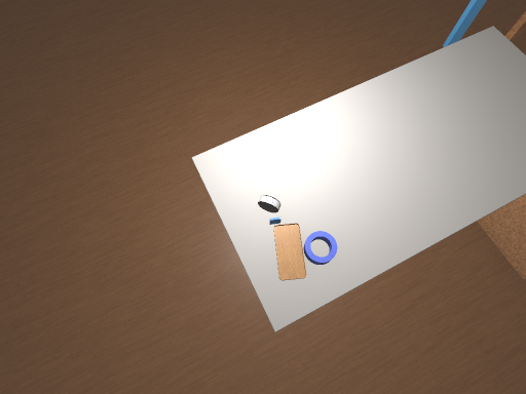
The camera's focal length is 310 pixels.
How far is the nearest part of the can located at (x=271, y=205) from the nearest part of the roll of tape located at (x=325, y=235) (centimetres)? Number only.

15

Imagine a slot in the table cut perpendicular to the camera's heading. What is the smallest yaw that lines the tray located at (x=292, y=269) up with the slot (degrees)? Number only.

85

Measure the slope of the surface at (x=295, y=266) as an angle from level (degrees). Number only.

0

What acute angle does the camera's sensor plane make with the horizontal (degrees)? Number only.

22

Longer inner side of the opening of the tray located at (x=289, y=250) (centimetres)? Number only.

20

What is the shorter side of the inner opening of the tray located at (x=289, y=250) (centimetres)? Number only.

10

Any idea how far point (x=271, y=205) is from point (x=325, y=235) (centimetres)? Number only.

22

